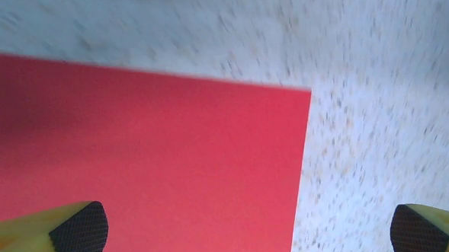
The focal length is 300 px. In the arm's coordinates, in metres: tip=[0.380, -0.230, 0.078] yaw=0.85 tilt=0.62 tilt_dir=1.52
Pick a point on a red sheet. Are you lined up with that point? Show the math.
Red sheet: pixel (190, 161)
Going straight down, the gripper lands at: (186, 164)
Gap right in the picture ~ 0.002 m
Gap up in the picture ~ 0.001 m
Picture right, in the arm's axes = (cos(yaw), sin(yaw)) = (cos(0.85), sin(0.85)) = (0.660, 0.751)
Picture up, in the arm's axes = (-sin(yaw), cos(yaw)) = (-0.751, 0.660)
Move = gap right * picture right + gap up * picture up = 0.002 * (0.660, 0.751) + 0.001 * (-0.751, 0.660) = (0.001, 0.002) m
Goal = tip + move = (0.380, -0.230) + (0.001, 0.002) = (0.381, -0.228) m
Length of the move = sqrt(0.001**2 + 0.002**2) = 0.002 m
Lined up (within 0.02 m)? 0.002 < 0.02, so yes
